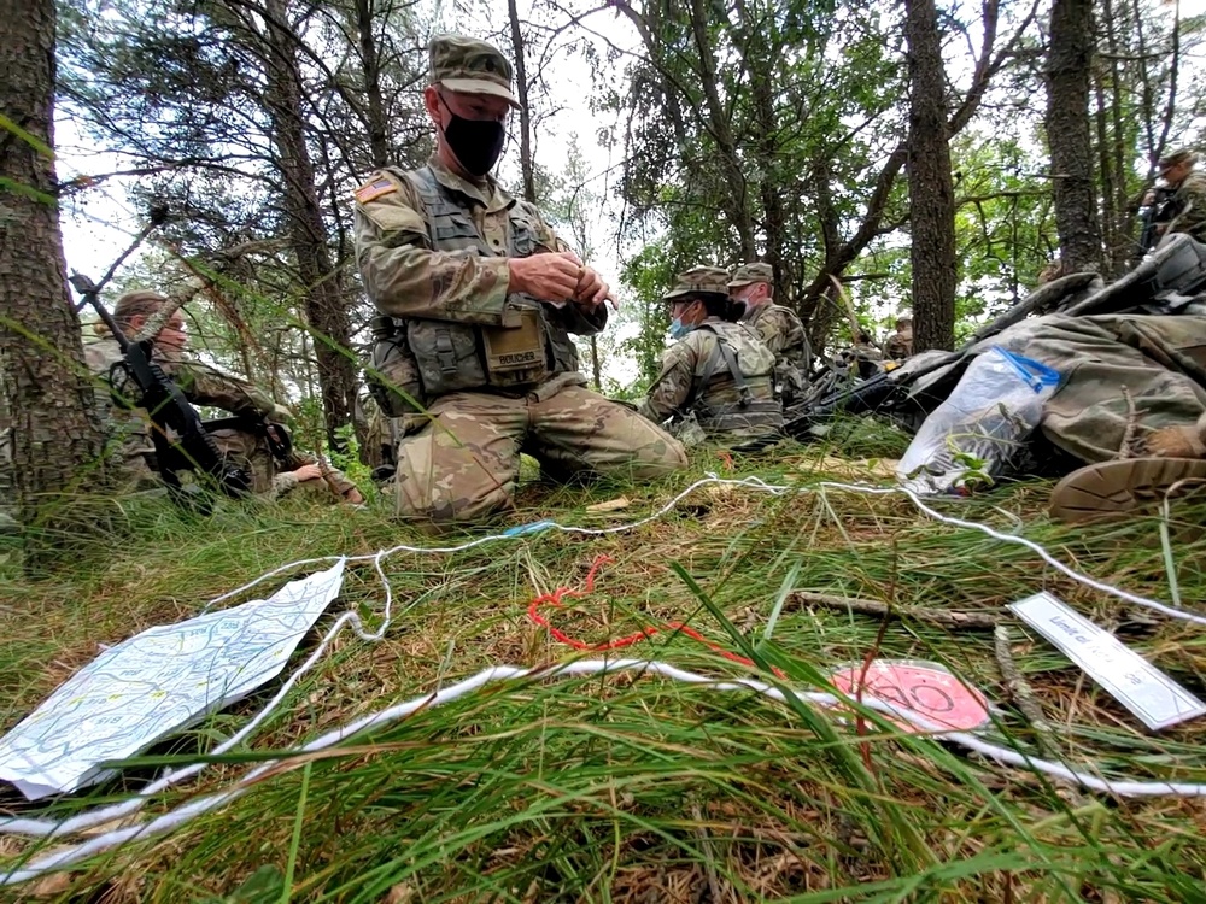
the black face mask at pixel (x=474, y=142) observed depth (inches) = 52.1
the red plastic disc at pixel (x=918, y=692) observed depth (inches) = 21.7
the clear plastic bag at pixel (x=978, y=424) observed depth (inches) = 38.4
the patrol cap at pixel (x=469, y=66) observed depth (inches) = 49.8
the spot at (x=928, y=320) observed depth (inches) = 76.3
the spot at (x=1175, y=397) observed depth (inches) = 34.1
